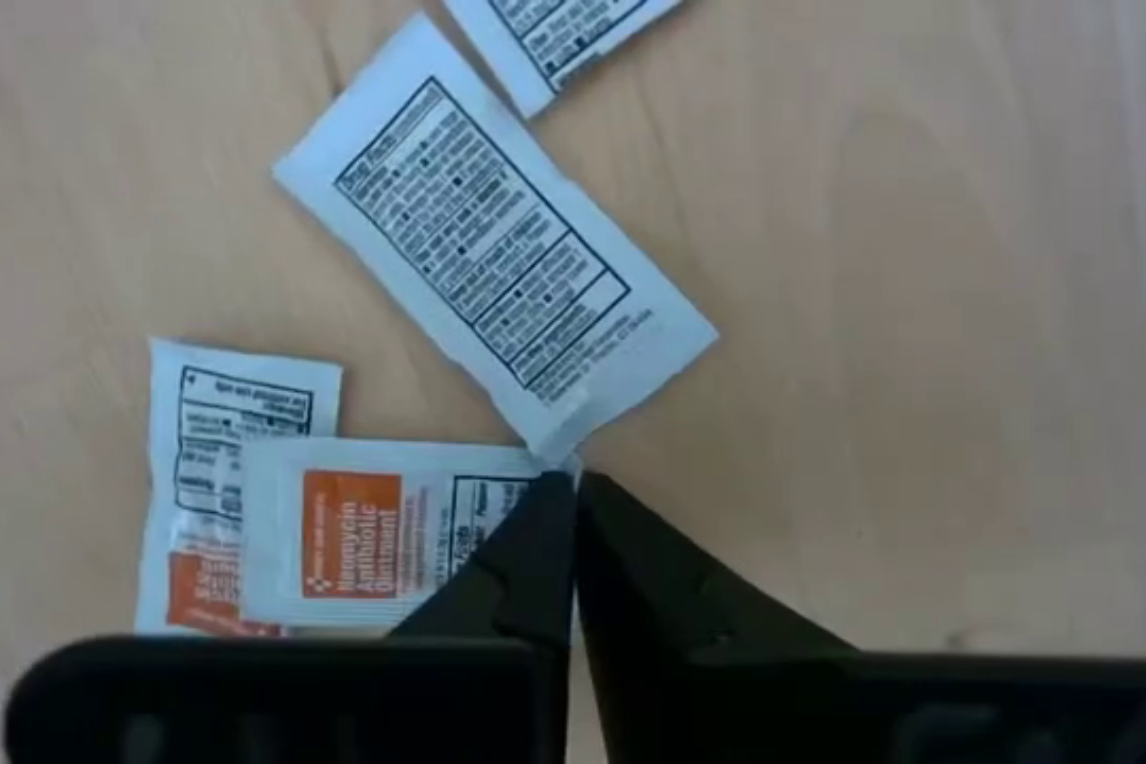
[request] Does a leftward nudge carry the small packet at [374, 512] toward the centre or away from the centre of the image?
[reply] away from the centre
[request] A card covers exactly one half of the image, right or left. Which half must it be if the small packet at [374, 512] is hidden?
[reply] left
